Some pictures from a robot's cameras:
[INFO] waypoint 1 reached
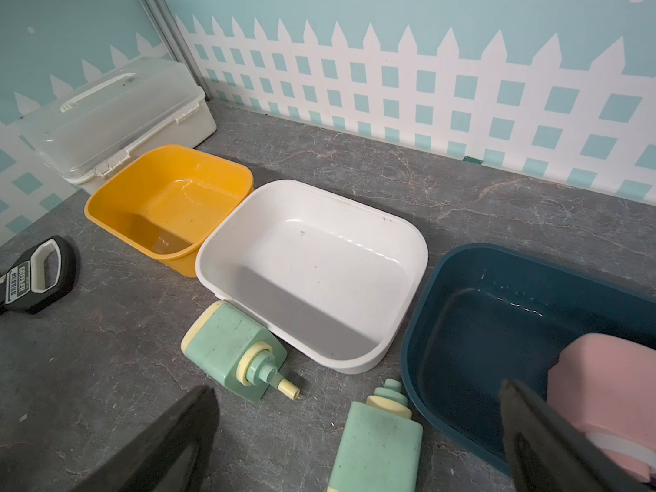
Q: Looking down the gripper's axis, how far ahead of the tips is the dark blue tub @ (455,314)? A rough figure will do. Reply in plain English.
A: I'd say 19 centimetres.
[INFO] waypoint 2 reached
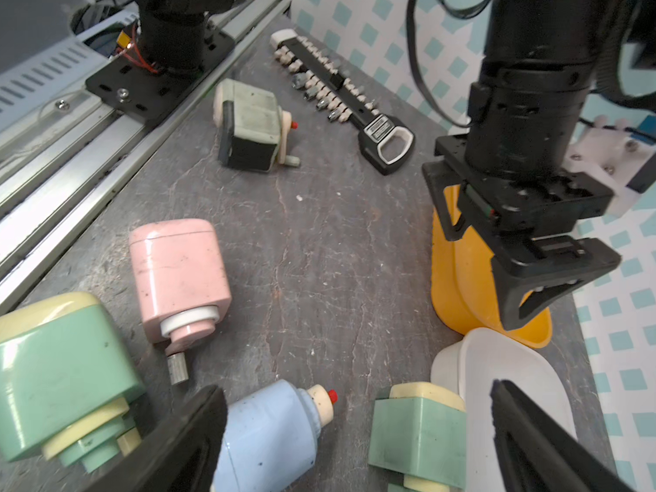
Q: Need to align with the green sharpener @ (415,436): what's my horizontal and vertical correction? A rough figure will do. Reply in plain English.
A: Shift it 5 centimetres to the right and 14 centimetres down.
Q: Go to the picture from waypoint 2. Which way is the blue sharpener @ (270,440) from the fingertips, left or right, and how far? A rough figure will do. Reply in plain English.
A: 5 centimetres to the left.
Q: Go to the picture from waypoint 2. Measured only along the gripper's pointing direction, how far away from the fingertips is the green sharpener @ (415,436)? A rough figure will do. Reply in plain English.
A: Around 8 centimetres forward.
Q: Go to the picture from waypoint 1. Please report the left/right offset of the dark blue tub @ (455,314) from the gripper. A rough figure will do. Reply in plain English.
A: I'd say 11 centimetres to the right.
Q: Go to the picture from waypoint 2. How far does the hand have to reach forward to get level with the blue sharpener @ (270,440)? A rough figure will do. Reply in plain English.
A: Close to 4 centimetres.
